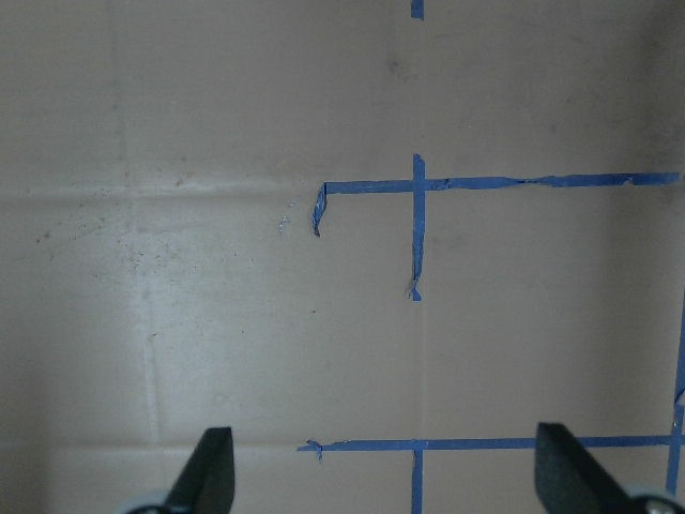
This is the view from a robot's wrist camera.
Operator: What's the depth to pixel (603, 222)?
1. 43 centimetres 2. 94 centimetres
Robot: 1
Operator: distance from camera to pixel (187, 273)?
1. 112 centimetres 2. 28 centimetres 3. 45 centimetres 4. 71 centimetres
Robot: 3
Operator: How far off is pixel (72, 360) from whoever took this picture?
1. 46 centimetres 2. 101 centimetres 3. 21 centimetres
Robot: 1
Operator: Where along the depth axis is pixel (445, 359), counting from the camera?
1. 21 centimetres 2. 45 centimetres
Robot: 2
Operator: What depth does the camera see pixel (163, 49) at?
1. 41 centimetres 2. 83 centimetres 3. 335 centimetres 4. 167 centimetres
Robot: 1
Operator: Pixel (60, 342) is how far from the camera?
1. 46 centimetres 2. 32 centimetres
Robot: 1
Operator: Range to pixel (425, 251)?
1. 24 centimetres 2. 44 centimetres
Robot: 2
